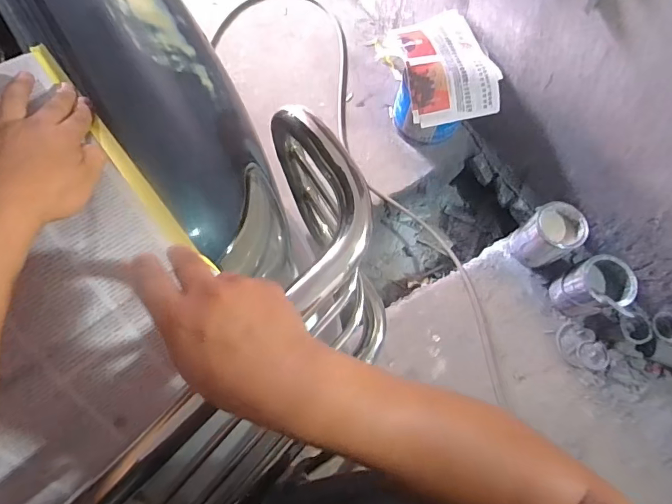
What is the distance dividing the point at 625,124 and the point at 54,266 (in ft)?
4.834

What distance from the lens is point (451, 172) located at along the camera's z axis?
193.6 cm

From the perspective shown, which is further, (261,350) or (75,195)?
(75,195)

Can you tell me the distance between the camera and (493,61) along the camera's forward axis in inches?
58.62

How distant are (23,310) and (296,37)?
1.962m

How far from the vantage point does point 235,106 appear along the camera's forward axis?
1.784 ft

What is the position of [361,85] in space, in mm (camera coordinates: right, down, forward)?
(109, -727, 1846)

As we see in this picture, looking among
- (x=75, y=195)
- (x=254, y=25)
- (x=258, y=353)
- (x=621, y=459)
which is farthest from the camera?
(x=254, y=25)

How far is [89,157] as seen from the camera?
1.223 ft

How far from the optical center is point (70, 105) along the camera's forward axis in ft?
1.325

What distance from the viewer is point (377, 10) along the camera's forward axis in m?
1.919

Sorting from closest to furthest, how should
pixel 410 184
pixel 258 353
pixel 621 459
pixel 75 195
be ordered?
1. pixel 258 353
2. pixel 75 195
3. pixel 621 459
4. pixel 410 184

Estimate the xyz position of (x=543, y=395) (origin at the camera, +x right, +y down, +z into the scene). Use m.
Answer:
(0.685, 0.474, 1.418)

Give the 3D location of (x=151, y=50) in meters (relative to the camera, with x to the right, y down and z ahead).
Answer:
(-0.211, -0.230, 0.477)

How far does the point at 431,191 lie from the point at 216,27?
1.217m

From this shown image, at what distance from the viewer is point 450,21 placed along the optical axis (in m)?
1.481

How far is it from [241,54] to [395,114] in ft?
2.369

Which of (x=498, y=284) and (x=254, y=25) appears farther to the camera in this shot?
(x=254, y=25)

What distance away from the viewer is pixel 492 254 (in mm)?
1605

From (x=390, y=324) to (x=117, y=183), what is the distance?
1.176m

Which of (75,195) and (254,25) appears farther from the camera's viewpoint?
(254,25)

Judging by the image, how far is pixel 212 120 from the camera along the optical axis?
486 millimetres

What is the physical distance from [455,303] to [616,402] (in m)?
0.628
